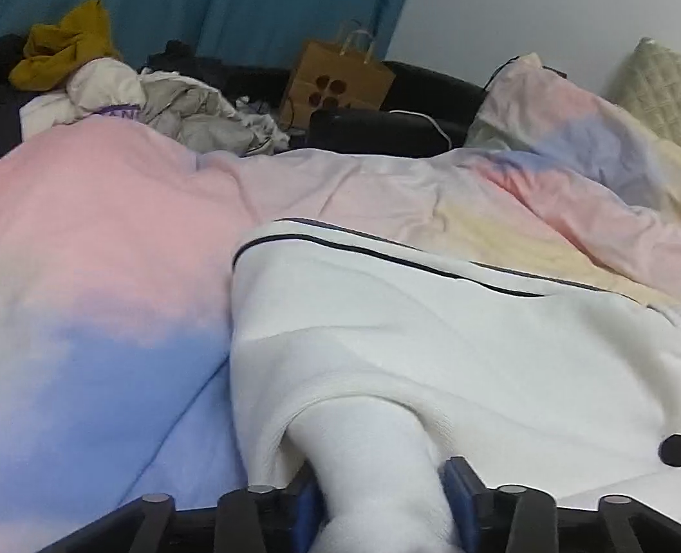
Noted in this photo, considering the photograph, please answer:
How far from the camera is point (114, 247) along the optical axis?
0.816 ft

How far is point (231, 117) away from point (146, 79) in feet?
0.711

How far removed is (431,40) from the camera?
177.1 centimetres

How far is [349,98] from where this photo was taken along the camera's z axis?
152.8cm

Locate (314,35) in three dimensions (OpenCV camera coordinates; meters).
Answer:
(-0.113, -0.919, 1.674)

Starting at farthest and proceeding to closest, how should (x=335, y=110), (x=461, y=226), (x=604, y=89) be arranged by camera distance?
(x=604, y=89)
(x=335, y=110)
(x=461, y=226)

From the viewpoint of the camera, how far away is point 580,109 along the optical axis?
32.49 inches

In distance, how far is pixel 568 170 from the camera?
26.31 inches

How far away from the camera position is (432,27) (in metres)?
1.756

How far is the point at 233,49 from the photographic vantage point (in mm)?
1496

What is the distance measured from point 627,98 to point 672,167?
2.065 feet

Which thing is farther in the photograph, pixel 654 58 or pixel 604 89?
pixel 604 89

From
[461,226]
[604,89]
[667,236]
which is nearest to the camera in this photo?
[461,226]

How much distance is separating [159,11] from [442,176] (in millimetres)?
1228

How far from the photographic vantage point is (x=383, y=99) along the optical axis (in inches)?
60.86

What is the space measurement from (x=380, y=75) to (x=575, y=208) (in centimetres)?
106.2

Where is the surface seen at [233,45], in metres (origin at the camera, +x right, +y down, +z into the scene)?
(-0.368, -0.788, 1.486)

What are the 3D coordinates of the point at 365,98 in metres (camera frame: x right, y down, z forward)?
(0.073, -0.594, 1.532)

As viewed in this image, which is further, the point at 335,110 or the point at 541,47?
the point at 541,47

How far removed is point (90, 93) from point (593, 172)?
949mm

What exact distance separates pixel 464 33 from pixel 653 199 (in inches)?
49.54

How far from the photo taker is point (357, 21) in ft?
5.793
